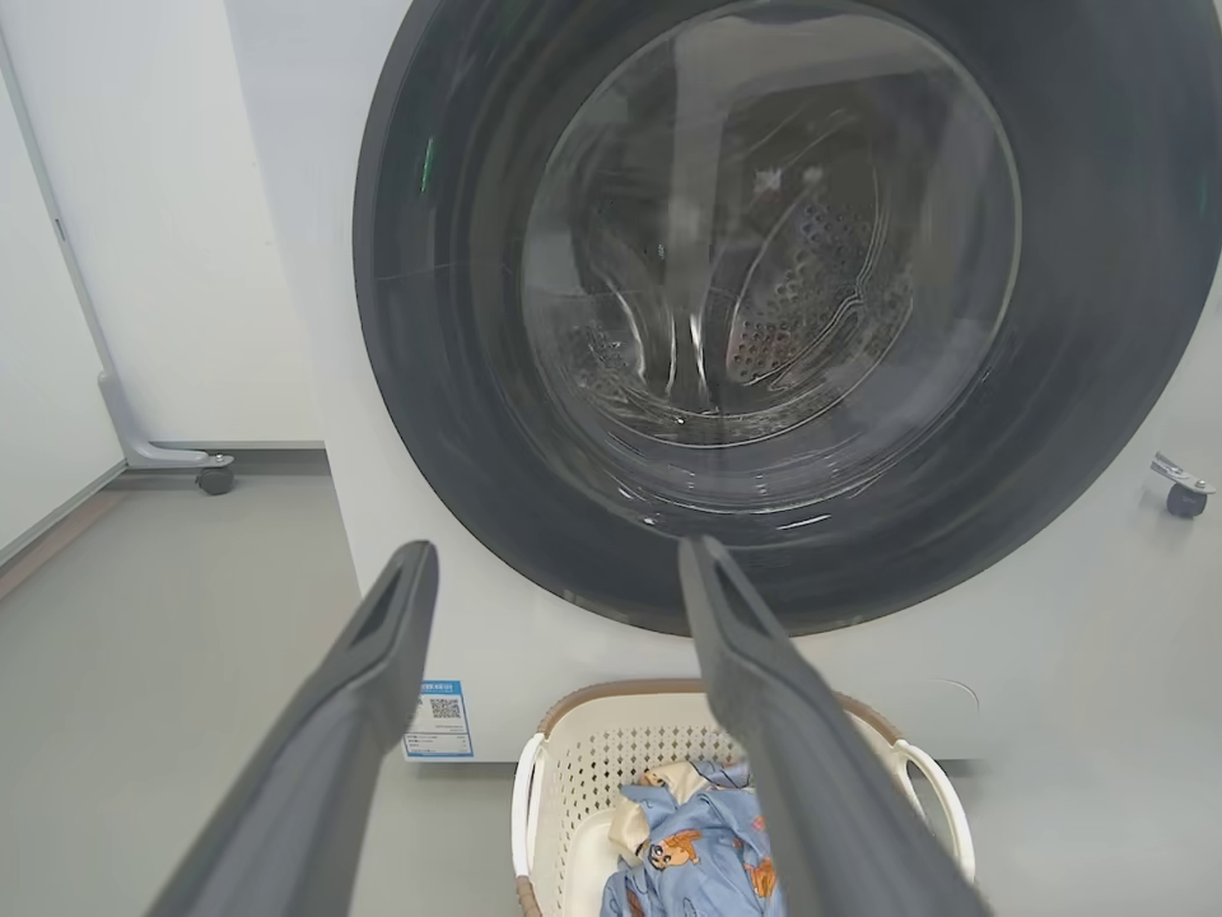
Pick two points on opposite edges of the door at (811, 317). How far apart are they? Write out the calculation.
Physical size: about 46.7 cm
Opposite edges: (359, 317), (1199, 317)
Size in pixels = 1199 - 359 = 840 px
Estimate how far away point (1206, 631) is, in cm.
73.7
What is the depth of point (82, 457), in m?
0.987
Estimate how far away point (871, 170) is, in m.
0.385
